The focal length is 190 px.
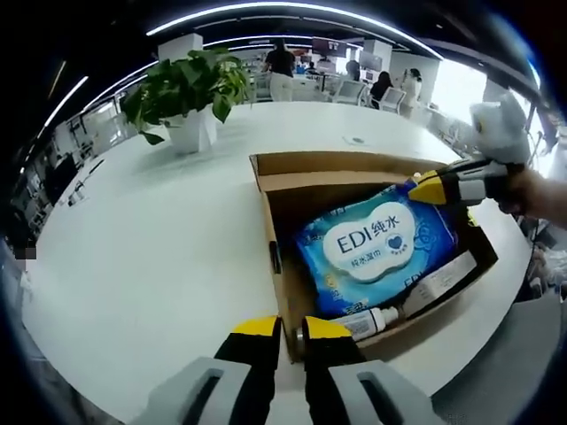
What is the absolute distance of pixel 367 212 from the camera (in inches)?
7.70

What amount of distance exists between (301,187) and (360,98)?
9.172 feet

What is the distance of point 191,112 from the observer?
1.096ft

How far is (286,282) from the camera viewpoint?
0.704ft

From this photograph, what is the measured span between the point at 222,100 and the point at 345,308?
443 millimetres

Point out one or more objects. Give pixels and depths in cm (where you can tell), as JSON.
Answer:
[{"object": "desk", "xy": [160, 248], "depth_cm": 24.1}, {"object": "shoe box", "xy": [274, 226]}]

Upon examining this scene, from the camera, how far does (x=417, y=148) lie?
540 millimetres

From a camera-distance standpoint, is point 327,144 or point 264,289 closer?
point 264,289

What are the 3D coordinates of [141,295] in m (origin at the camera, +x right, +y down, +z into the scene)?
(-0.215, 0.091, 0.189)

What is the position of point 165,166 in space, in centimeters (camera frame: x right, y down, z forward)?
(-34.4, -17.4, 39.8)

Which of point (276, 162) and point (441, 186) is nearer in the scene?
point (441, 186)

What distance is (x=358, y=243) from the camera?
18.1 centimetres

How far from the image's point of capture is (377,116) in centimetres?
77.9

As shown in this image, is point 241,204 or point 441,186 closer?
point 441,186

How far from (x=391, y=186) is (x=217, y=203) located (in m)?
0.271

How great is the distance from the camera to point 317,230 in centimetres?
19.9

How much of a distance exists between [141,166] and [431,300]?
0.724m

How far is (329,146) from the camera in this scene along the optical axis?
1.495 ft
